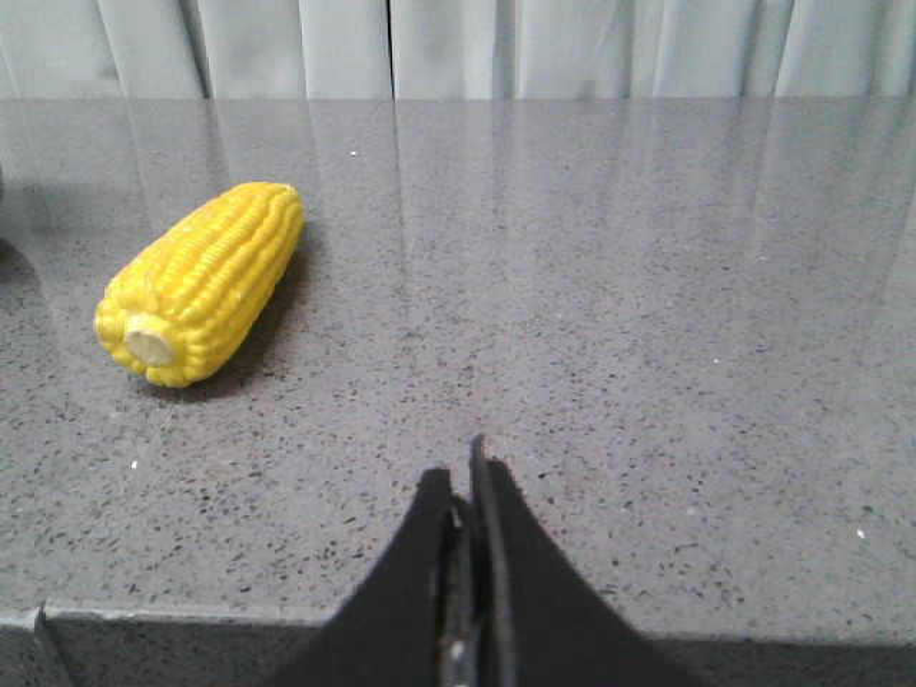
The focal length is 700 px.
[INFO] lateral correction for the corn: left
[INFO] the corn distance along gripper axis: 14.1 cm
